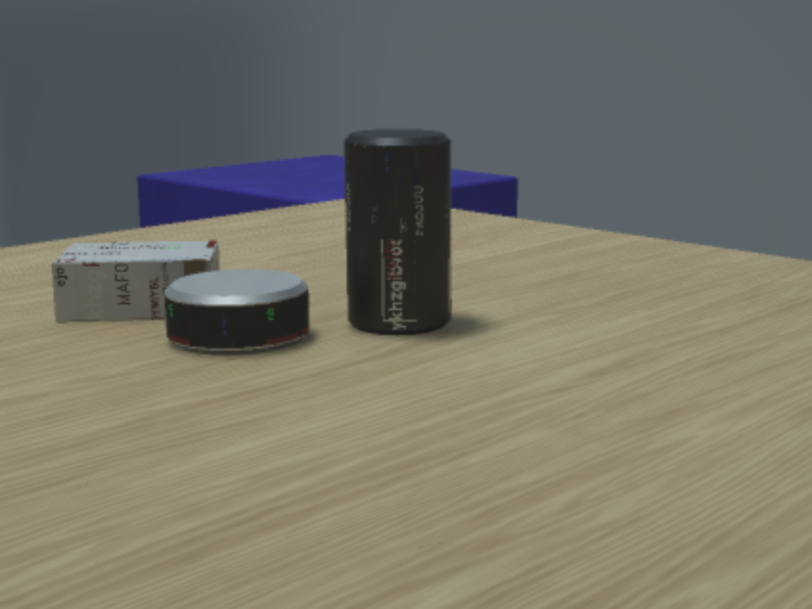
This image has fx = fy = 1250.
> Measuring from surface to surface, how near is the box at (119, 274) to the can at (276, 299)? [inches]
Roughly 0.6 in
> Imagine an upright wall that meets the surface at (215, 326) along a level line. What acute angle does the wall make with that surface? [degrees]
Roughly 0 deg
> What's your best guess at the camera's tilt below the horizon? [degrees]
Roughly 13 deg
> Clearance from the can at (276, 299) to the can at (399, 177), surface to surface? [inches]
Roughly 1.0 in
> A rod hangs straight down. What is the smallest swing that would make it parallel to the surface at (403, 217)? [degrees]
Roughly 0 deg
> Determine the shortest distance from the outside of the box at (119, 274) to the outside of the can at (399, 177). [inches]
Roughly 3.5 in
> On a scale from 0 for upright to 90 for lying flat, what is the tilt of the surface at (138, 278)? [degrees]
Roughly 0 deg
